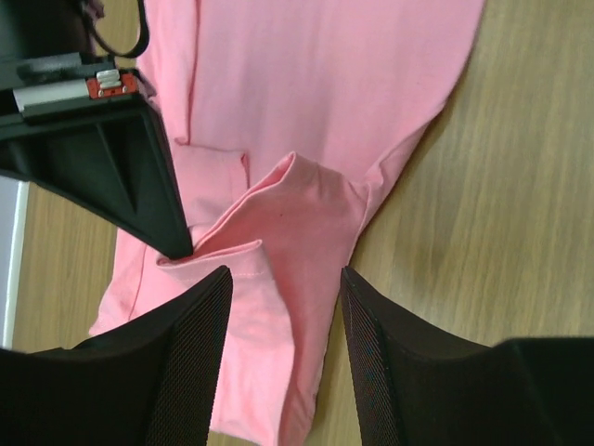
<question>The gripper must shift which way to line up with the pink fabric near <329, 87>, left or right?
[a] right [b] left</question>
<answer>a</answer>
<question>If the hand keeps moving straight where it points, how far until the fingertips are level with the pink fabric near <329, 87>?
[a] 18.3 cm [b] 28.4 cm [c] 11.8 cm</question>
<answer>a</answer>
